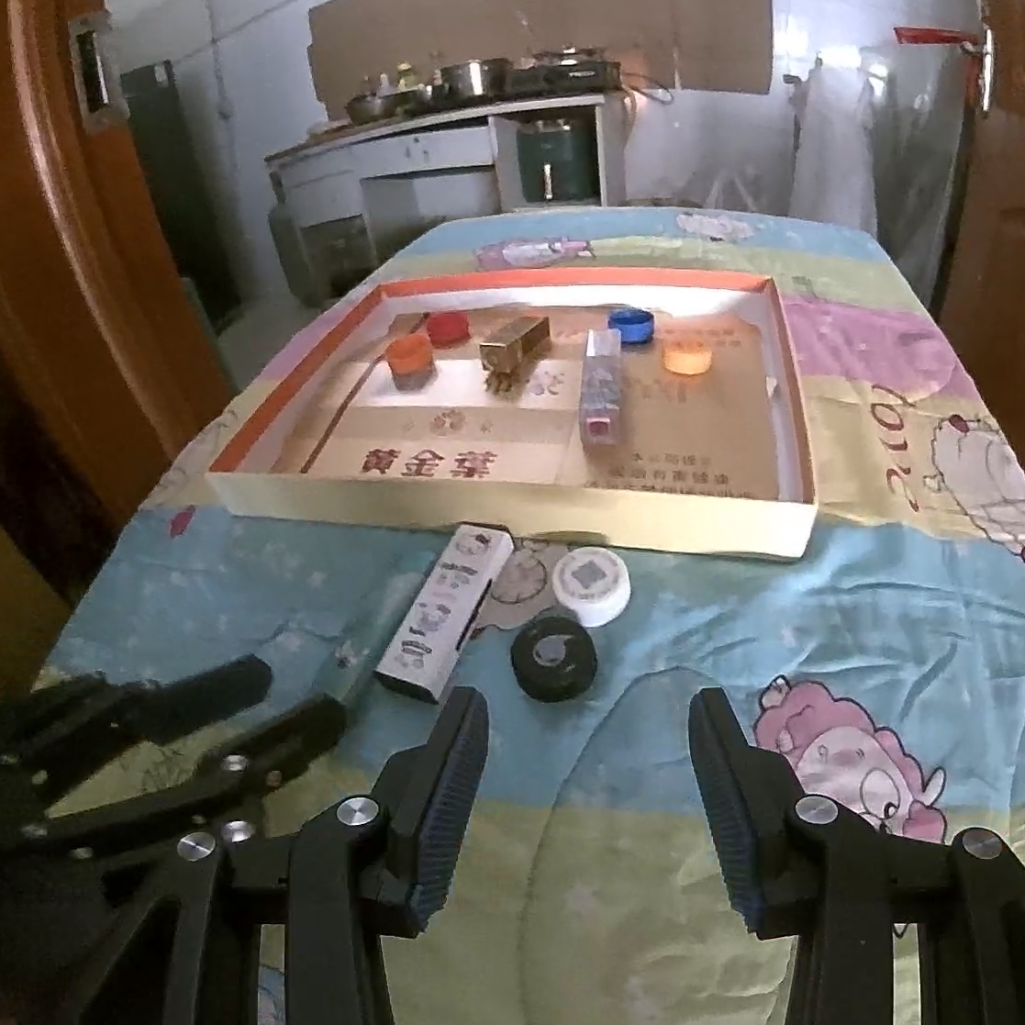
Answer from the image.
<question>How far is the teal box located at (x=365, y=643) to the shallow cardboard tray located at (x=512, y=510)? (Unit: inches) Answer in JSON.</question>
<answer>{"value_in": 3.1}</answer>
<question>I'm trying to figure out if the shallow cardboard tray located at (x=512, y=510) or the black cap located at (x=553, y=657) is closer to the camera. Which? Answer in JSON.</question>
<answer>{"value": "black cap"}</answer>
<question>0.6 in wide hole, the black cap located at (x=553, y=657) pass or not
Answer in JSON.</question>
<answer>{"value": false}</answer>
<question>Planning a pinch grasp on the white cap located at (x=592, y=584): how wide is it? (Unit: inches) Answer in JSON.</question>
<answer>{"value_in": 1.2}</answer>
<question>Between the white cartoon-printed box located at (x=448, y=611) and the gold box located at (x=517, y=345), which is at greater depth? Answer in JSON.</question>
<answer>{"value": "gold box"}</answer>
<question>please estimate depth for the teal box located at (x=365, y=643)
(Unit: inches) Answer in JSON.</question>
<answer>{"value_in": 8.1}</answer>
